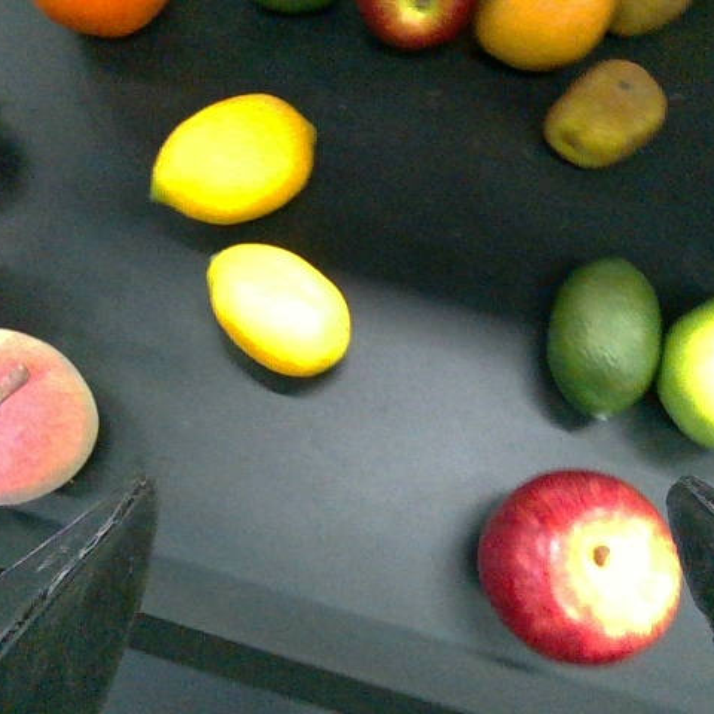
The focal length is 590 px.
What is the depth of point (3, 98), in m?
0.375
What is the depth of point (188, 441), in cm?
31.0
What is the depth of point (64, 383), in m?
0.266
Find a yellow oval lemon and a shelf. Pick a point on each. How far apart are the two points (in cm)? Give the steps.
Yellow oval lemon: at (235, 155), depth ≈ 30.6 cm
Shelf: at (433, 400), depth ≈ 32.5 cm
Difference across the image ≈ 16.6 cm
Depth difference = 32.5 - 30.6 = 1.9 cm
Straight-line distance = sqrt(difference across the image^2 + depth difference^2) = sqrt(16.6^2 + 1.9^2) = 16.7 cm
